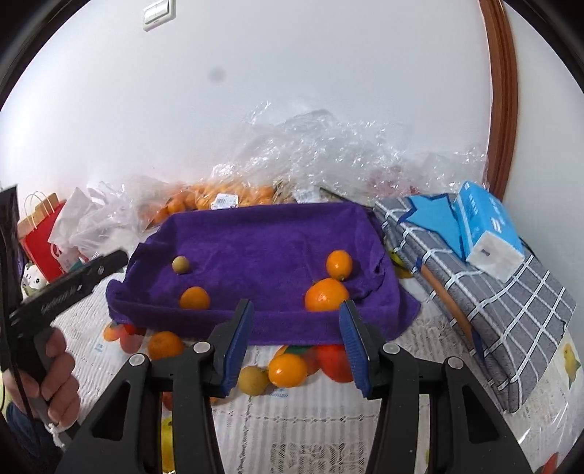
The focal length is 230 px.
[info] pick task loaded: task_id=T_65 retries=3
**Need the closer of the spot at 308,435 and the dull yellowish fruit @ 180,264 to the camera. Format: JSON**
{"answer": "spot at 308,435"}

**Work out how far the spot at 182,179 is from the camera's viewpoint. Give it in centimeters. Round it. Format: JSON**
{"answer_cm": 49}

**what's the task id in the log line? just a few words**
T_65

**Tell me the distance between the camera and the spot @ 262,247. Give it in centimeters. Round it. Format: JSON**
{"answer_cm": 32}

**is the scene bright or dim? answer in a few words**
bright and well lit

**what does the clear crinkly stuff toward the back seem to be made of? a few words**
clear thin plastic

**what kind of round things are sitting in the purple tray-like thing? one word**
fruit

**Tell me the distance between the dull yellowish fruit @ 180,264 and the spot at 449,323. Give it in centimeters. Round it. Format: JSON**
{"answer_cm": 34}

